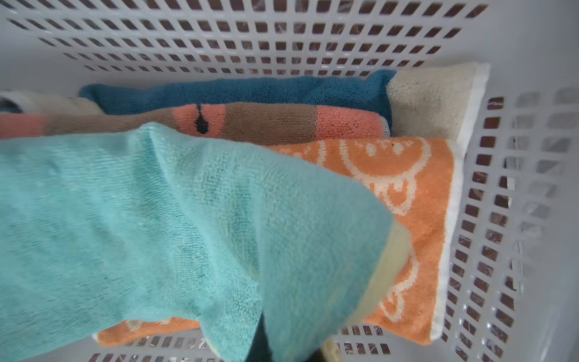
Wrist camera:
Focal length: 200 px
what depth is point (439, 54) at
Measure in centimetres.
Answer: 13.5 centimetres.
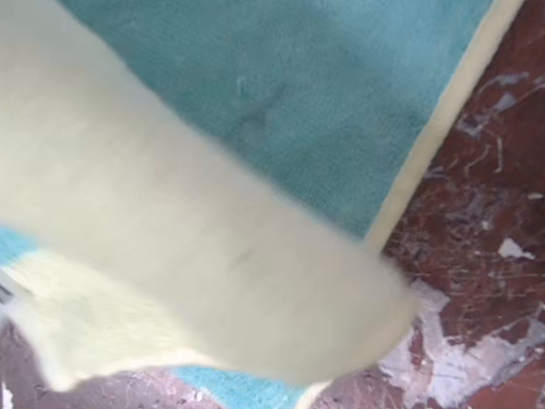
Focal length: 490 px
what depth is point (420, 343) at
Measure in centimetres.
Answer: 14.9 centimetres.
